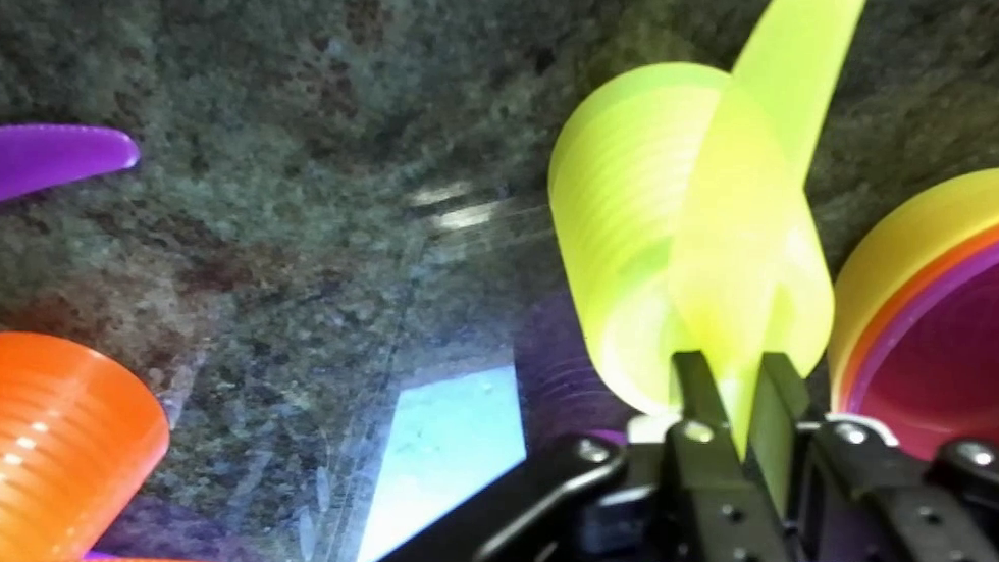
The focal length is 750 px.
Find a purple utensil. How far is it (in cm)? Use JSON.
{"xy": [32, 163], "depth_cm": 22.2}
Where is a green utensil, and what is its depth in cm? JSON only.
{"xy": [749, 191], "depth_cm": 14.7}
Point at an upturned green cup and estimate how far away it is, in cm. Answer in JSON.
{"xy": [616, 200], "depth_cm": 18.3}
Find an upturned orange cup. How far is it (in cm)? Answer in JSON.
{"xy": [45, 440], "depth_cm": 23.9}
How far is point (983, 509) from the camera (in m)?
0.11
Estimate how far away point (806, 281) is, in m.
0.17
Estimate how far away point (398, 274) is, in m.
0.25
